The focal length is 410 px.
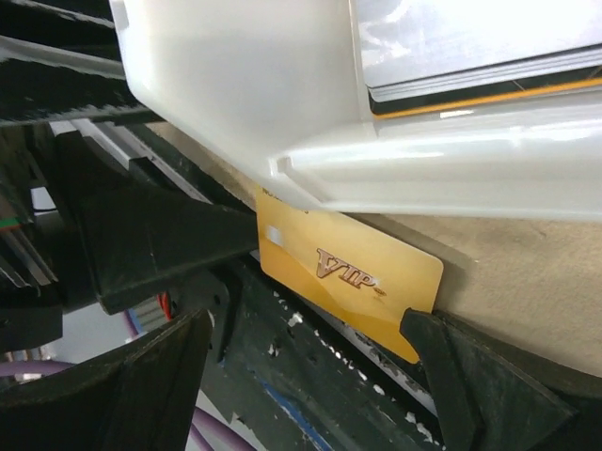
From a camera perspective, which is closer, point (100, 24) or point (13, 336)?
point (100, 24)

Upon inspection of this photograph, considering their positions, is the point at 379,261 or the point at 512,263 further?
the point at 379,261

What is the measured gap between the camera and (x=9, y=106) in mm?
97

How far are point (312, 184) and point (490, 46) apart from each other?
6.4 cm

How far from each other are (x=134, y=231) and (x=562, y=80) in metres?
0.174

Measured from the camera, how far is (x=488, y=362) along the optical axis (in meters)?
0.087

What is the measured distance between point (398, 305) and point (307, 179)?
0.210ft

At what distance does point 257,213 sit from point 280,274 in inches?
1.24

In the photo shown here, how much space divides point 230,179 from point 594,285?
0.168 m

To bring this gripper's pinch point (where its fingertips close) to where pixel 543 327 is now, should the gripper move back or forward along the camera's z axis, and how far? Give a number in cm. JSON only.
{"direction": "back", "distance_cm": 2.2}

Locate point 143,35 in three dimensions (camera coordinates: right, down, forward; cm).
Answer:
(-3.5, -4.3, 9.3)

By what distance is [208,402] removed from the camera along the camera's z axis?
0.990 ft

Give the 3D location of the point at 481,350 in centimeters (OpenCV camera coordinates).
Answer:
(4.2, 2.9, 9.2)

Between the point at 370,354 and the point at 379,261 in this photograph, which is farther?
the point at 370,354

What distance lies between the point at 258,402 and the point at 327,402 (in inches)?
2.37

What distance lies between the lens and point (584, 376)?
79 millimetres

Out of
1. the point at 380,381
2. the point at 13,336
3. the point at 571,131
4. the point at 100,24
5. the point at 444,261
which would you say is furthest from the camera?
the point at 13,336

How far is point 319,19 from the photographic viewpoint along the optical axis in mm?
131

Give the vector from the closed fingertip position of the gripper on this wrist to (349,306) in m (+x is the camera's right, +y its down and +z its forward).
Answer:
(0.016, -0.004, 0.023)

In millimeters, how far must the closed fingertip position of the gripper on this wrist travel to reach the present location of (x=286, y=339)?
75

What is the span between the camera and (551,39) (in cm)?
10.3

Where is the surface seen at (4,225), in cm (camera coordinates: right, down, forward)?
(-9.0, 0.0, 12.7)

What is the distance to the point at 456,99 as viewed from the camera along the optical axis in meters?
0.124

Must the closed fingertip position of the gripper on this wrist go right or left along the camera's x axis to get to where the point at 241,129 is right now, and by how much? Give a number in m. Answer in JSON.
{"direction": "left", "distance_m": 0.021}

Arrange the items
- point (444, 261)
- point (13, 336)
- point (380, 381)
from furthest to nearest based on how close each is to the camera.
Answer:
point (13, 336) > point (380, 381) > point (444, 261)

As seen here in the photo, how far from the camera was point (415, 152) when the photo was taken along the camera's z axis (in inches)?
3.56

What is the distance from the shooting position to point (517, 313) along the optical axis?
0.129 metres
